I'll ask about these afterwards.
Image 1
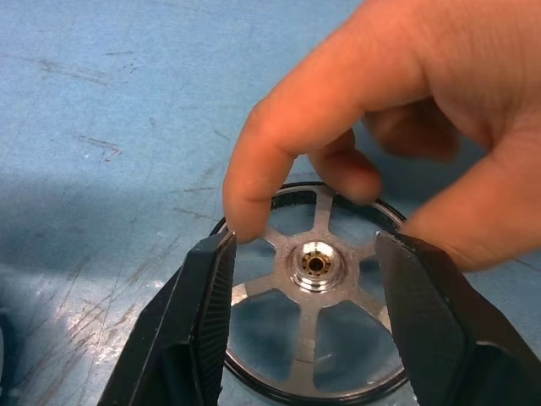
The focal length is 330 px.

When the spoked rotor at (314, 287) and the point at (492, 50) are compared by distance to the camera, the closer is the point at (492, 50).
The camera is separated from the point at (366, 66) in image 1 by eight centimetres.
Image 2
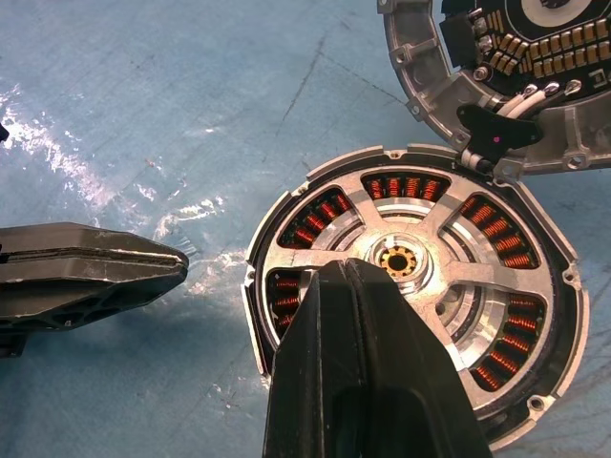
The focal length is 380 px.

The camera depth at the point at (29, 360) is sixteen centimetres.
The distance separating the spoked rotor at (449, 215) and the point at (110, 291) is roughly ten centimetres.
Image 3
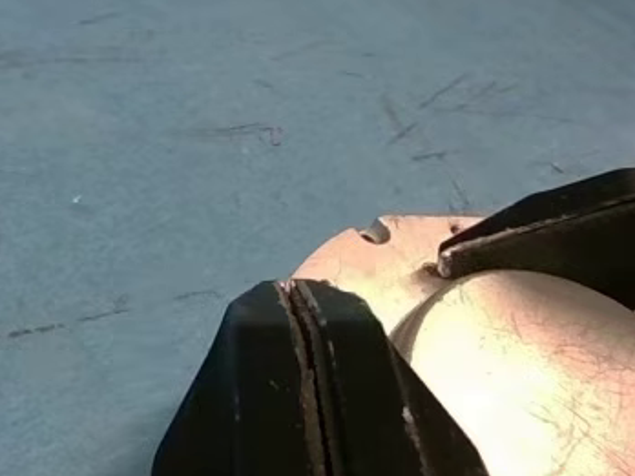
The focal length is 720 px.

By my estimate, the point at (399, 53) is twenty-nine centimetres from the camera.
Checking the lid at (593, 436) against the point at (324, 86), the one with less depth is the lid at (593, 436).
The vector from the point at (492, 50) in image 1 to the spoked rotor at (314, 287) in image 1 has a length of eight centimetres.
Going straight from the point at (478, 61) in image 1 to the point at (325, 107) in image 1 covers four centimetres.
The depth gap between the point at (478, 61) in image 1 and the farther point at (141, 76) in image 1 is twelve centimetres.
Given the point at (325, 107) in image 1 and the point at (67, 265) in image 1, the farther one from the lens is the point at (67, 265) in image 1.
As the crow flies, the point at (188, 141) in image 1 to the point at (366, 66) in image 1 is eleven centimetres.
